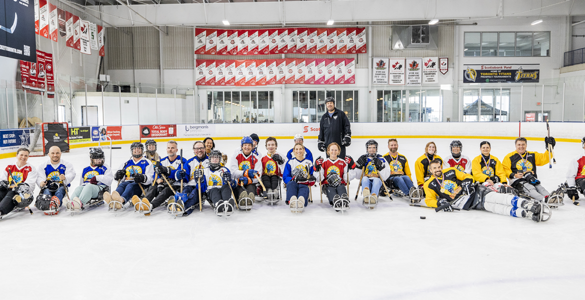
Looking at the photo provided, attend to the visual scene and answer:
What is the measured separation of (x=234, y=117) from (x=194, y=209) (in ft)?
50.8

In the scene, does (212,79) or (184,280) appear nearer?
(184,280)

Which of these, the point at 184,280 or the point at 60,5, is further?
the point at 60,5

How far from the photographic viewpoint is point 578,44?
1902 cm

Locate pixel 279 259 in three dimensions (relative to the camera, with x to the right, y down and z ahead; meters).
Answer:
(-0.10, 0.84, 2.84)

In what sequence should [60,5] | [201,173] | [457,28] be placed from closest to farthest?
[201,173] → [60,5] → [457,28]

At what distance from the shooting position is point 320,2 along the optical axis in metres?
15.4

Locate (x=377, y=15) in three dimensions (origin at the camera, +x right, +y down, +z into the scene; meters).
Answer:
(3.53, -5.59, 15.31)

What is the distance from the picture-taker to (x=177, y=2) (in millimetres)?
18141

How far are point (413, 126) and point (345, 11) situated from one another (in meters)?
5.82

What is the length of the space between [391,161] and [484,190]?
1259 millimetres

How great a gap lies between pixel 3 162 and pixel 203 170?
7.64 m

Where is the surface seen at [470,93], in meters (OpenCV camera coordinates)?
(8.76, -2.77, 18.11)

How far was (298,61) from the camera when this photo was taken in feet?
62.7

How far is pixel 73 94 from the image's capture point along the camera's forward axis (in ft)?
48.7

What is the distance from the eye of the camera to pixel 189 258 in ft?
9.44

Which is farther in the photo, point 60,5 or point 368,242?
point 60,5

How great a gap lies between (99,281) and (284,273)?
1.25 metres

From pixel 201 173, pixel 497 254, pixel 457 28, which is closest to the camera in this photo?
pixel 497 254

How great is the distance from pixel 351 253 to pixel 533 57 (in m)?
21.0

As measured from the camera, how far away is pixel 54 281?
247 centimetres

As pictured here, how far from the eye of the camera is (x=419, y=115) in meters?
18.3

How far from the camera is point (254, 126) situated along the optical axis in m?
16.5
